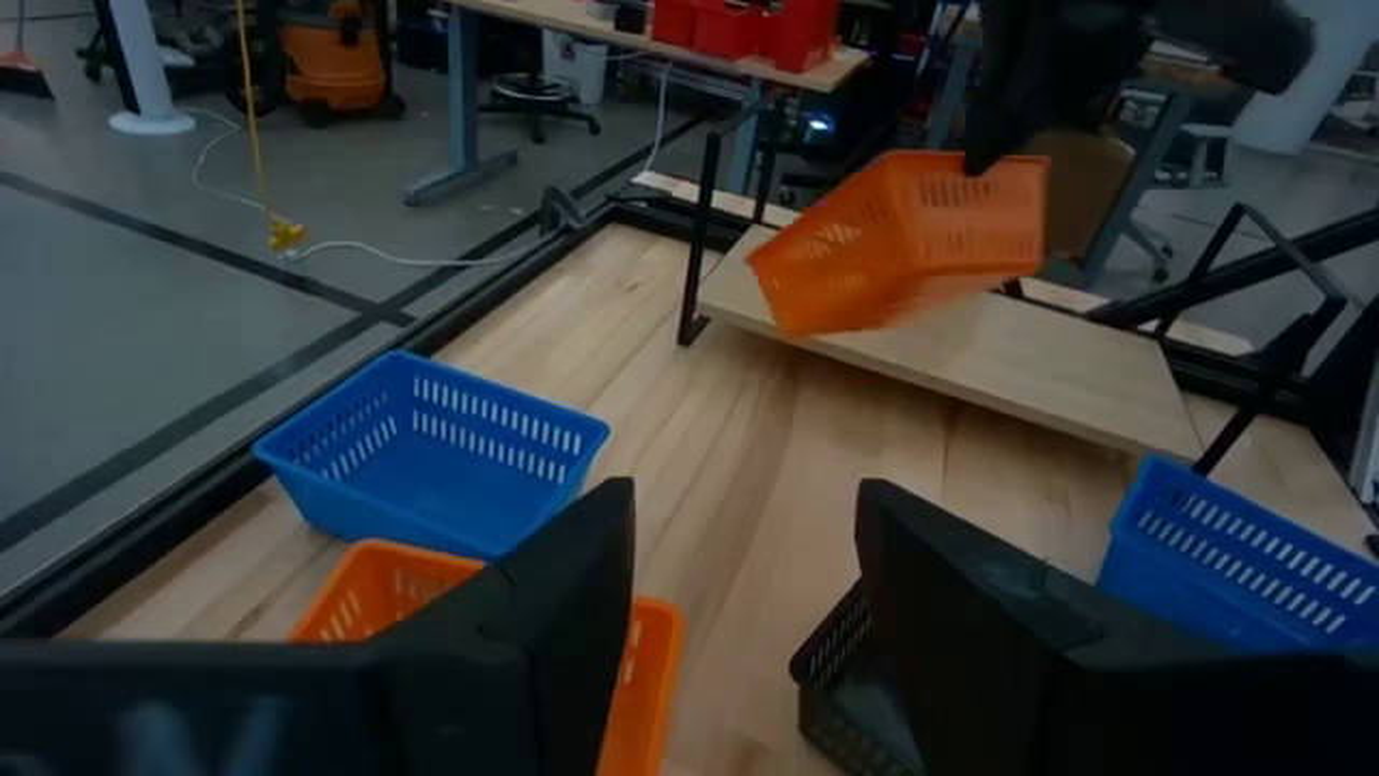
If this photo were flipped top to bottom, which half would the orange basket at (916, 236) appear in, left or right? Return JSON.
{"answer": "right"}
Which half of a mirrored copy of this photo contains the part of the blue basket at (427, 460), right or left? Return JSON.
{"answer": "right"}
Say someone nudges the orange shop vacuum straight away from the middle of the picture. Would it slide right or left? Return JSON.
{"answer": "left"}
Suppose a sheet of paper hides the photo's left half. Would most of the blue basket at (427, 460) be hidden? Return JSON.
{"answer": "yes"}
